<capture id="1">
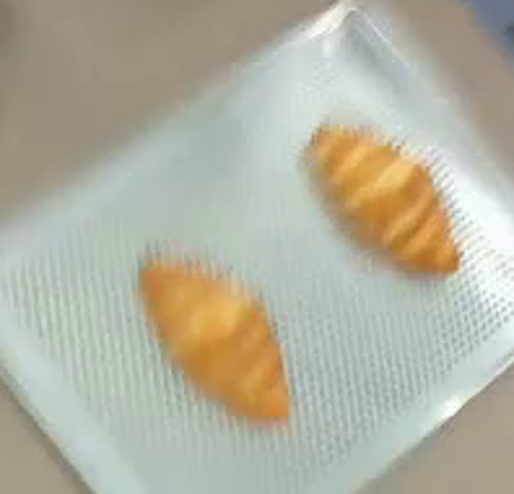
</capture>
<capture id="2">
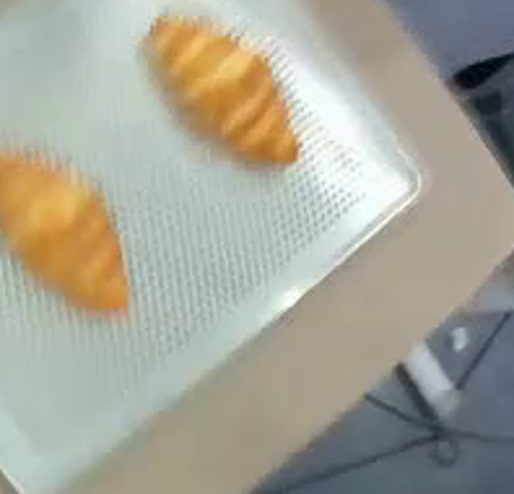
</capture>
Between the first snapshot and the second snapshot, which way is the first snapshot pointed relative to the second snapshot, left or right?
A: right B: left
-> B: left
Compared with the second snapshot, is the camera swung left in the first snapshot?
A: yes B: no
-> A: yes
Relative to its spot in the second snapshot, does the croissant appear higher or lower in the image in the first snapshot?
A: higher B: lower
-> B: lower
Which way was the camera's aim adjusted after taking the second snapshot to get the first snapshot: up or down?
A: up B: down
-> A: up
